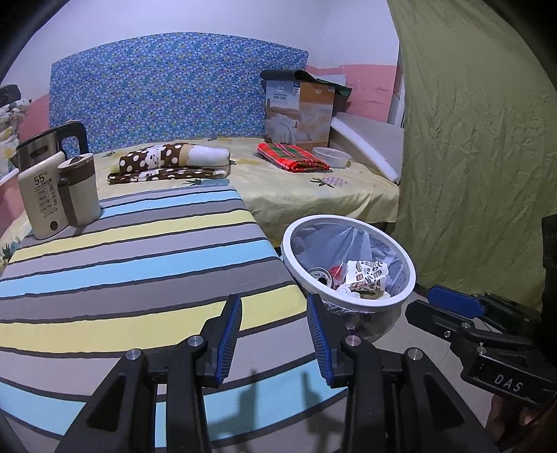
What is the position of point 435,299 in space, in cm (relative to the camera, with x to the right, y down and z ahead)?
(14.0, 4.9, 14.7)

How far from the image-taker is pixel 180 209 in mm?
395

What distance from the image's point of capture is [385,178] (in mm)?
1026

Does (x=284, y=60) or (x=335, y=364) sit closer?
(x=335, y=364)

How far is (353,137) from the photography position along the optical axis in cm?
117.2

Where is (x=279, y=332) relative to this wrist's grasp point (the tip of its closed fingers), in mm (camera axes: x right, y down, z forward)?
(3, 58, 83)

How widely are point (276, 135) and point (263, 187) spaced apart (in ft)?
2.747

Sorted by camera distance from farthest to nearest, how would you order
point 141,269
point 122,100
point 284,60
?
point 284,60 > point 122,100 > point 141,269

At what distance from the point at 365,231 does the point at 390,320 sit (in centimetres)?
19.6

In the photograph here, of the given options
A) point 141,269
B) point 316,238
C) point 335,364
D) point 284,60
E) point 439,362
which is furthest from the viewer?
point 284,60

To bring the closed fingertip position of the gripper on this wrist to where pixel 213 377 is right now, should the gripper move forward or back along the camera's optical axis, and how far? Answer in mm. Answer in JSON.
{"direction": "back", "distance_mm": 68}

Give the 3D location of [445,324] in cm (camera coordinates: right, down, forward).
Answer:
(10.5, 4.9, 9.6)

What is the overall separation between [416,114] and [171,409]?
124.9 cm

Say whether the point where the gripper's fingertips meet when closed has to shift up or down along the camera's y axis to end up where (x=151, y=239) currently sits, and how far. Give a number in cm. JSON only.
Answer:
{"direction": "up", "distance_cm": 4.3}

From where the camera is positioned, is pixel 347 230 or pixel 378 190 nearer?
pixel 347 230

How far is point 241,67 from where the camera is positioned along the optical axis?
110.1 centimetres

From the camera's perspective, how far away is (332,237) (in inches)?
17.55

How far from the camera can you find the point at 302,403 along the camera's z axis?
0.152 meters

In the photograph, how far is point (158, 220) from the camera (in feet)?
1.163

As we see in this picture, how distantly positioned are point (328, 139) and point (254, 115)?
57.0 cm

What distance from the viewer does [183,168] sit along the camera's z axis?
0.730 m

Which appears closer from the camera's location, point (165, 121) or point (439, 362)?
point (439, 362)

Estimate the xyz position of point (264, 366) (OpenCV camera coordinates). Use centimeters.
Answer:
(-1.1, 11.5, 18.0)

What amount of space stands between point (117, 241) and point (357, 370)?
1.235ft

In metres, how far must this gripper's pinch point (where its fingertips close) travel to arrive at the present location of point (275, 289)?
0.136

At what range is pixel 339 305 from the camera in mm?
256

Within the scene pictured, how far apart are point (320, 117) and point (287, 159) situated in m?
0.544
